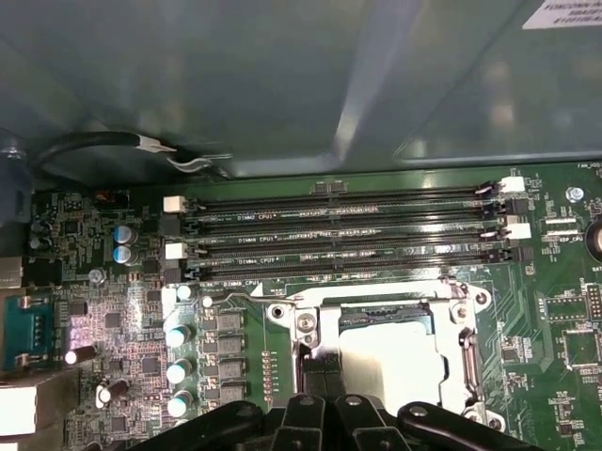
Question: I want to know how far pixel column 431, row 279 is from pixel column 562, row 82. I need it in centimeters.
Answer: ~9.4 centimeters

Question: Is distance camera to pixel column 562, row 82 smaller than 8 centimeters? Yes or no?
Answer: no

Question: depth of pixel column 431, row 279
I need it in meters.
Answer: ~0.171 meters

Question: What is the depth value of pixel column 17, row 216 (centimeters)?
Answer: ~13.3 centimeters

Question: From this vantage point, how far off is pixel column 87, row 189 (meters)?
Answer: ~0.152 meters

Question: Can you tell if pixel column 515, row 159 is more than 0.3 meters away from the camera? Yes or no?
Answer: no

